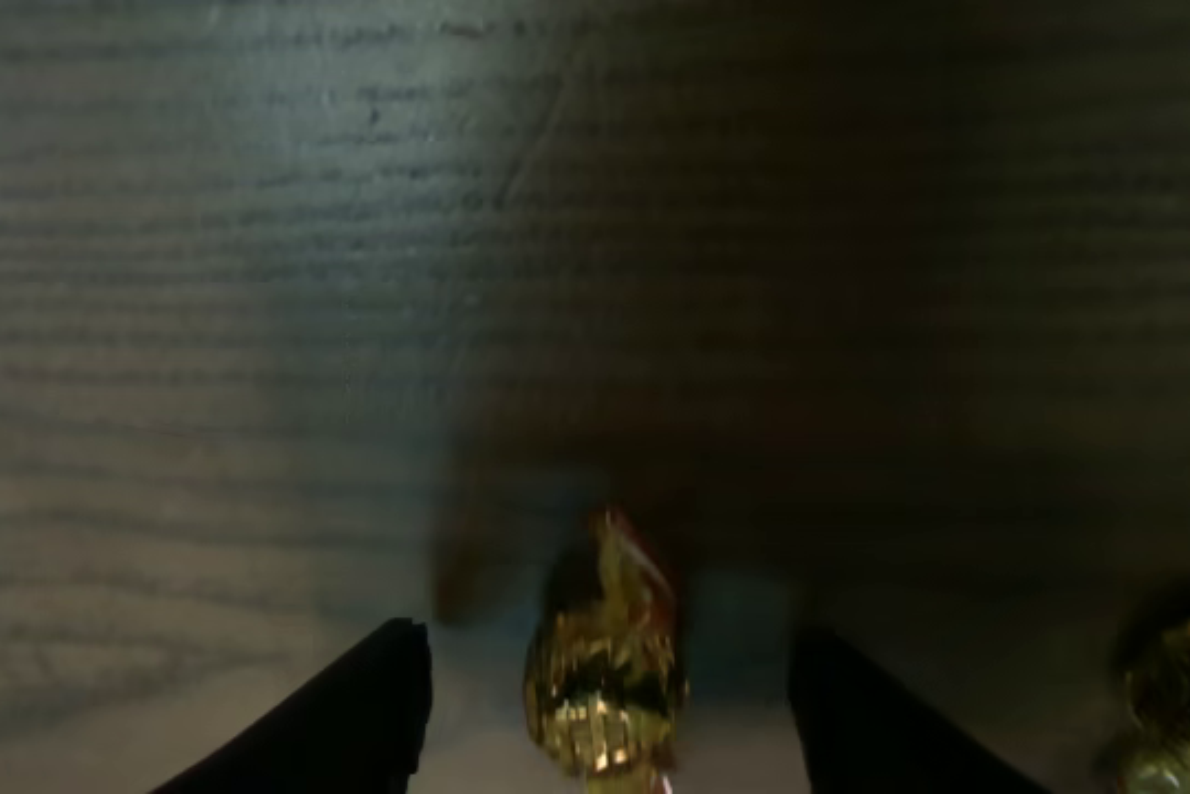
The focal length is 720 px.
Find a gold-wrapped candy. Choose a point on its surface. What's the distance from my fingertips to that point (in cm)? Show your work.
Where the fingertips would meet: pixel (622, 625), depth ≈ 9.9 cm
Gold-wrapped candy: pixel (607, 684), depth ≈ 8.4 cm
Ahead = object depth - fingertip depth = 8.4 - 9.9 = -1.5 cm
Right of the fingertips ≈ -0.2 cm
Down from the fingertips ≈ 0.2 cm
Straight-line distance = sqrt(ahead^2 + right^2 + down^2) = sqrt((-1.5)^2 + (-0.2)^2 + 0.2^2) = 1.5 cm
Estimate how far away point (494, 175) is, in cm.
7.8
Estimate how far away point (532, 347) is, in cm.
8.5
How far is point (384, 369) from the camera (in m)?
0.087
